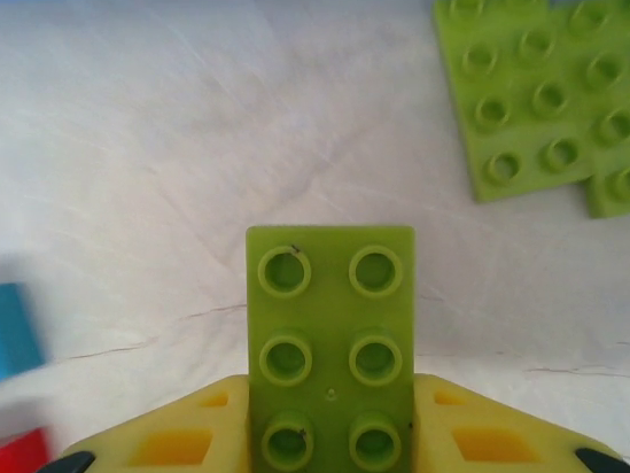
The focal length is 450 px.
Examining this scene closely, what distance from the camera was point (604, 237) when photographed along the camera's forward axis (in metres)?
0.132

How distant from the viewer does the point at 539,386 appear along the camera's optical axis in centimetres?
13.4

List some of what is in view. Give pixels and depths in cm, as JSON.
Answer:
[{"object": "lime green lego", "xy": [329, 334], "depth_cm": 8.3}]

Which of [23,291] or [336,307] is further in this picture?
[23,291]

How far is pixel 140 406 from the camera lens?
15.4 centimetres

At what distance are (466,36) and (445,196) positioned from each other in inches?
1.90

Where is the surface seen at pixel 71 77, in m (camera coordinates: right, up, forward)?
(-0.087, 0.057, 0.162)

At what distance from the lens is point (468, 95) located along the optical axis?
13.2 centimetres

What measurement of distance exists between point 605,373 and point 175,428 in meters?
0.124

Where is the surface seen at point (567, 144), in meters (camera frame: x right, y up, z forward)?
(0.073, 0.027, 0.127)

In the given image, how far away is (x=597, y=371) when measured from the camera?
132mm

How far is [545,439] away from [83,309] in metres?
0.148

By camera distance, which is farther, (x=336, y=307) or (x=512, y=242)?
(x=512, y=242)

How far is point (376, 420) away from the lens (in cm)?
8.1

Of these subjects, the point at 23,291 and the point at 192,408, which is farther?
the point at 23,291

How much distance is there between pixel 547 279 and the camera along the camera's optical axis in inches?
5.30

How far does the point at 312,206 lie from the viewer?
0.147 metres

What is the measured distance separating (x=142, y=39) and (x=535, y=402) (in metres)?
0.176
